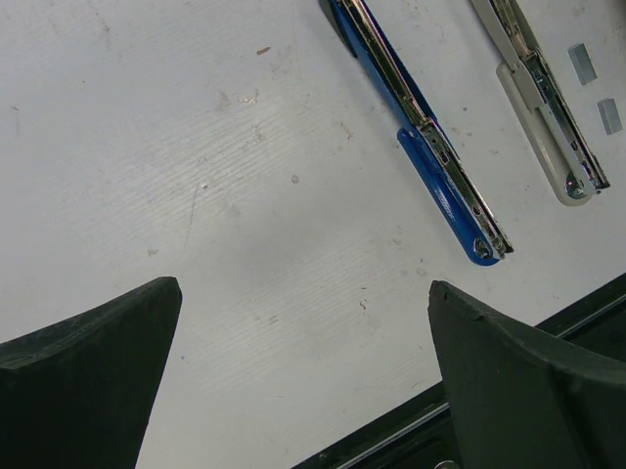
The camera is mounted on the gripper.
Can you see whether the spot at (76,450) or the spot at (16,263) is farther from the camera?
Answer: the spot at (16,263)
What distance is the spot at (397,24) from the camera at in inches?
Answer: 14.4 inches
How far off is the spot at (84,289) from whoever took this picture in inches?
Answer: 14.2 inches
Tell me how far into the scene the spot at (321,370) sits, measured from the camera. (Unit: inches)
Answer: 15.5 inches
